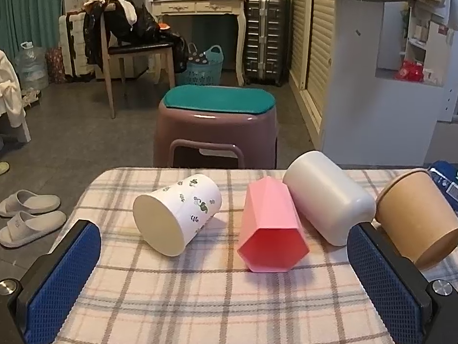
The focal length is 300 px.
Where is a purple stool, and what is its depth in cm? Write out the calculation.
Location: (218, 124)
Endpoints: (156, 125), (277, 127)
Size in pixels = √((277 - 156)² + (127 - 125)²) = 121 px
Actual size ≈ 32.3 cm
Depth = focal length × actual size / size in pixels = 300 × 32.3 / 121 = 80.1 cm
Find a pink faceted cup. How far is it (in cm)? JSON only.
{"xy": [271, 225], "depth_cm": 25.7}
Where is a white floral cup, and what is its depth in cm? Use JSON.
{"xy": [177, 213], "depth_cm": 27.4}
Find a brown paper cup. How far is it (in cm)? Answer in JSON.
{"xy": [418, 224], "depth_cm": 24.4}
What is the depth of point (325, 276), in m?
0.27
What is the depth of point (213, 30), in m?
2.41
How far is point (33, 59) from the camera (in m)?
2.27
